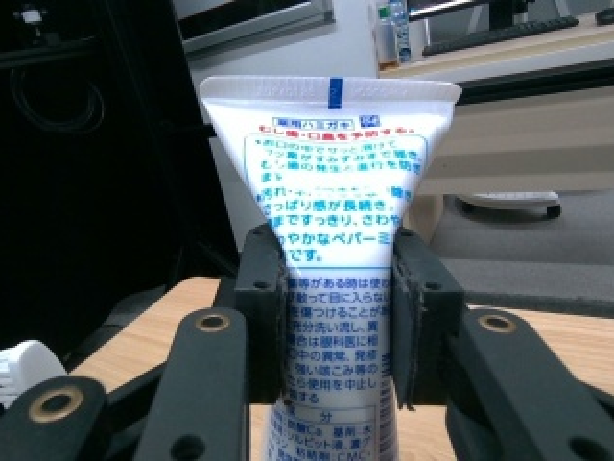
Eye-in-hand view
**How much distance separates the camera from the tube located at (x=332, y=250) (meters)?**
0.088 m or so.

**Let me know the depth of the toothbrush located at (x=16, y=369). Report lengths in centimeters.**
Close to 9.4 cm.

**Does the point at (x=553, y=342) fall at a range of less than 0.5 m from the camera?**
yes

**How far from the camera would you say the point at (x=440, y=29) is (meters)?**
Its depth is about 1.610 m.

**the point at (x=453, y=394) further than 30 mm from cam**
yes

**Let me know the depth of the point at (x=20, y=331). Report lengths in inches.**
41.2 in.

